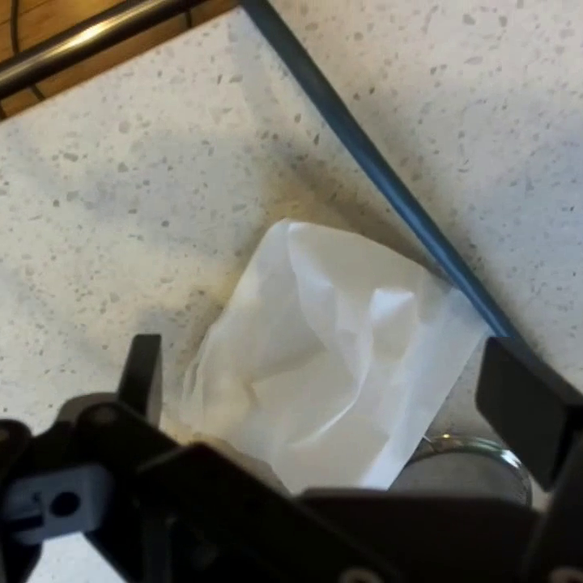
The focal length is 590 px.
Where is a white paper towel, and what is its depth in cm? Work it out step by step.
Pixel: (342, 338)
Endpoints: (267, 462), (394, 252)
Span in the image = √((394 − 267)² + (462 − 252)²) = 245 px
Actual span ≈ 10.5 cm
Depth = focal length × actual span / span in the image = 590 × 10.5 / 245 = 25.3 cm
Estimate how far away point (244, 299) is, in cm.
25.6
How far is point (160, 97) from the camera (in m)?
0.227
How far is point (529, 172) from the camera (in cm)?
25.3
